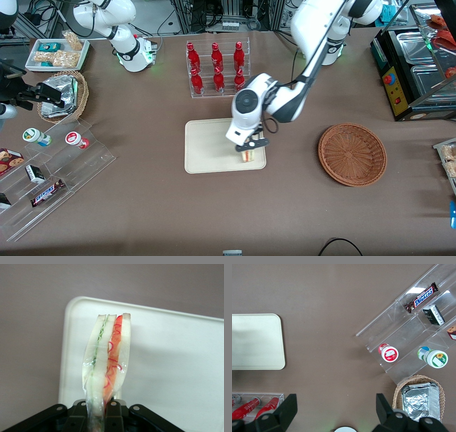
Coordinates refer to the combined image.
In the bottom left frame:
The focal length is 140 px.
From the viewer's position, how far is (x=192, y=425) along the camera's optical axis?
30.9 centimetres

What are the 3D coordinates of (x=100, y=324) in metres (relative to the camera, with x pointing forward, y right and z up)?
(0.152, -0.014, 0.028)

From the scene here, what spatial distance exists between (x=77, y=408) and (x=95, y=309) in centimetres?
19.6

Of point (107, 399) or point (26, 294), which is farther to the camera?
point (26, 294)

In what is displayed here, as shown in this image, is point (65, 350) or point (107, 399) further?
point (65, 350)

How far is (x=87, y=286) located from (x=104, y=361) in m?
0.190

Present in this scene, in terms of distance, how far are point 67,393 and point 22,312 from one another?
0.193 metres

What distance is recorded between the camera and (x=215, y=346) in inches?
10.60

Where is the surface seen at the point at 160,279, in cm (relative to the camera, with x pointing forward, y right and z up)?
(25.0, 8.8, 13.0)

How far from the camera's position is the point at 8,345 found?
28.8cm

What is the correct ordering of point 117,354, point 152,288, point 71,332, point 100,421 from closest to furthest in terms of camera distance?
point 100,421 → point 117,354 → point 152,288 → point 71,332

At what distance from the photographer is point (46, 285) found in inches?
10.23

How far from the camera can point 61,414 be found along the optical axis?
0.105 meters

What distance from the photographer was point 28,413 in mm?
320

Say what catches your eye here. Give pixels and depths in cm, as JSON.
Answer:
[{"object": "tray", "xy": [175, 368], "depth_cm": 28.3}]

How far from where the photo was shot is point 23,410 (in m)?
0.319

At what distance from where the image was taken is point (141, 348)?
0.907 feet

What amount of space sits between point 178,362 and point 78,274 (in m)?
0.263
